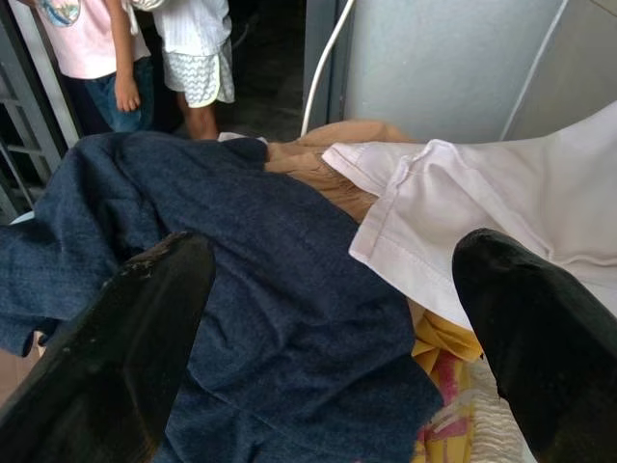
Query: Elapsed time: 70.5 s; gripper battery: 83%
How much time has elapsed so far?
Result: 70.5 s
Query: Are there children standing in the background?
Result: Yes, two children are standing near the top left.
Query: Which one is more in the foreground, the dark blue clothes seen at (241,288) or the surface at (205,74)? Tell me briefly.
Result: The dark blue clothes seen at (241,288) are nearer.
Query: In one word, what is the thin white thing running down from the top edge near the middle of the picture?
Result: Cable
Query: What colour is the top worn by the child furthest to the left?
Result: Light pink
